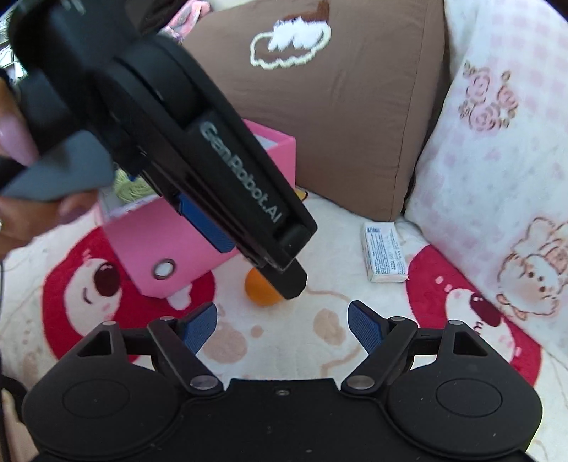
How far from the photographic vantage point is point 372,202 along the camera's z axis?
1.025ft

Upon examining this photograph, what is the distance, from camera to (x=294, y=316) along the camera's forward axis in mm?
234

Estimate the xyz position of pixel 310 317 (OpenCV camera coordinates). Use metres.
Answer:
(0.026, 0.064, 0.233)

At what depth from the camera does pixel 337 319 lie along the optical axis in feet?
0.757

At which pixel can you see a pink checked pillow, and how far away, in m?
(497, 160), 0.185 m

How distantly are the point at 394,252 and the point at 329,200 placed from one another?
0.127 m

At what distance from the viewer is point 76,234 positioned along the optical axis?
1.004ft

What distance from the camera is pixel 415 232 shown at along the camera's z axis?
310 millimetres

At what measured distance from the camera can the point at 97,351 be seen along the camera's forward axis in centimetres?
6.6

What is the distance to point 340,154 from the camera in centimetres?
29.9

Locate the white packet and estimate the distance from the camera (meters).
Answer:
(385, 252), 0.263 meters

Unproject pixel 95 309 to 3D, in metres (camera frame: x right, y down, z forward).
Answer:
(-0.199, 0.067, 0.227)

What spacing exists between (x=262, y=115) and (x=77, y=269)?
32.2cm

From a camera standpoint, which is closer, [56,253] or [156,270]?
[156,270]

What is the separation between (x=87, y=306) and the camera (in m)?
0.227

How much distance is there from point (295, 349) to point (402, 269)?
0.131m

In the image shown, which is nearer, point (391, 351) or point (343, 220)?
point (391, 351)

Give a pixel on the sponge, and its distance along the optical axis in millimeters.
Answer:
[261, 295], 232 millimeters

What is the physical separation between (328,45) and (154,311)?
1.157 feet

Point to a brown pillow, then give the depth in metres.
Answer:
[337,117], 0.276 metres

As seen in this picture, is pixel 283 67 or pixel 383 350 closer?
pixel 383 350
